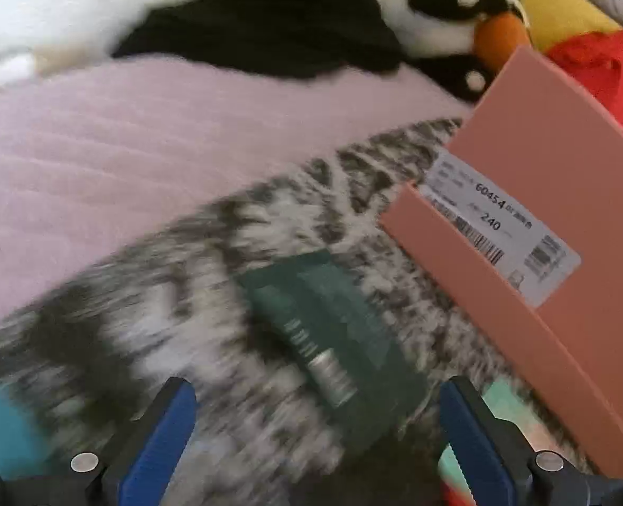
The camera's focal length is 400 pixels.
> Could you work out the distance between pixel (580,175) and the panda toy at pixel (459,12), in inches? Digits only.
15.9
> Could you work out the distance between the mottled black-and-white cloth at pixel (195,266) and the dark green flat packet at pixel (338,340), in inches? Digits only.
2.6
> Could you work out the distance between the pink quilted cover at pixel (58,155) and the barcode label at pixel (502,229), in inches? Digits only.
9.1
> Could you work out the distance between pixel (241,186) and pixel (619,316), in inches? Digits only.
8.0
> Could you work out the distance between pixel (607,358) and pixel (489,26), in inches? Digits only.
18.2
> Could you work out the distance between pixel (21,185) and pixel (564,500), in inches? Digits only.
9.0
